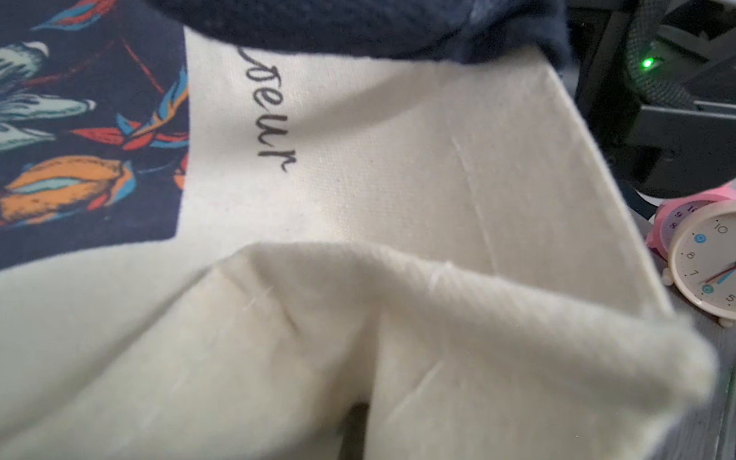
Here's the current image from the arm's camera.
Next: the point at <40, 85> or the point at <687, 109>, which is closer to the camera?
The point at <40, 85> is the nearer one.

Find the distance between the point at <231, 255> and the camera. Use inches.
The camera is 3.2 inches from the point at <231, 255>.

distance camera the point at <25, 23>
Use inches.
Somewhere near 4.7 inches.

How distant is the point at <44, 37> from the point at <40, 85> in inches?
~1.0 inches

